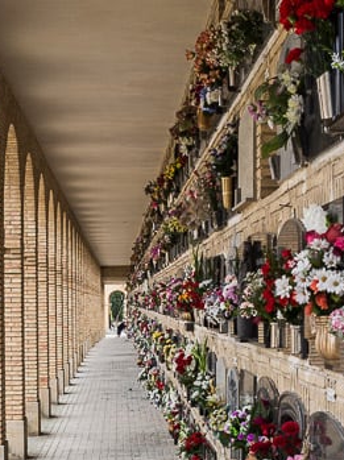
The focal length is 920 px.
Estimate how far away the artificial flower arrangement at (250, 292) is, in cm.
538.1
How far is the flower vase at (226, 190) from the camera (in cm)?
828.9
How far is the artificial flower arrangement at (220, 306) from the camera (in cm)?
824.2
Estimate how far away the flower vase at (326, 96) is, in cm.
407.4
